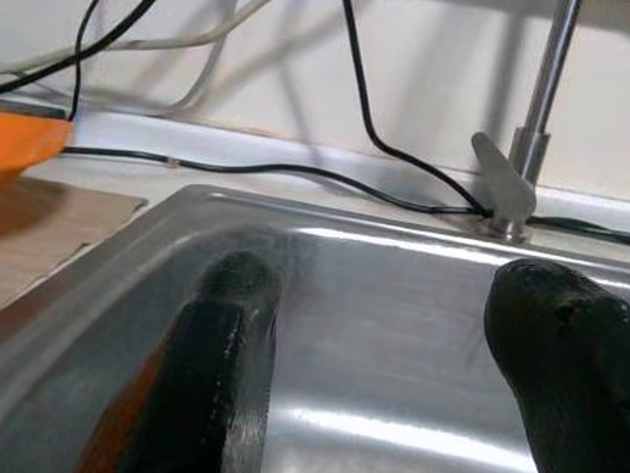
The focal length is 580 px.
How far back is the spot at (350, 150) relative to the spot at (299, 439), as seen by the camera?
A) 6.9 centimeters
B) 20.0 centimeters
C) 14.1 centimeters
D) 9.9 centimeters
A
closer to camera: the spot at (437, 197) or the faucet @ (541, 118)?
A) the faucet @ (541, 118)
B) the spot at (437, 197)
A
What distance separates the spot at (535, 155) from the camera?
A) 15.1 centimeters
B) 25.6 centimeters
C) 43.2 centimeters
C
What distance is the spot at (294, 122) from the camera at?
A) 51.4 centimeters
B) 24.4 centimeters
A
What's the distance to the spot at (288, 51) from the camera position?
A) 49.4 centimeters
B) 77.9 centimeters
A
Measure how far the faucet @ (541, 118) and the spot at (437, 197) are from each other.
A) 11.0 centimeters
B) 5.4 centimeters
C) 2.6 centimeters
A
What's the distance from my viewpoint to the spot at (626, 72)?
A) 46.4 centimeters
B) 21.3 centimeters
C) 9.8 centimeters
A
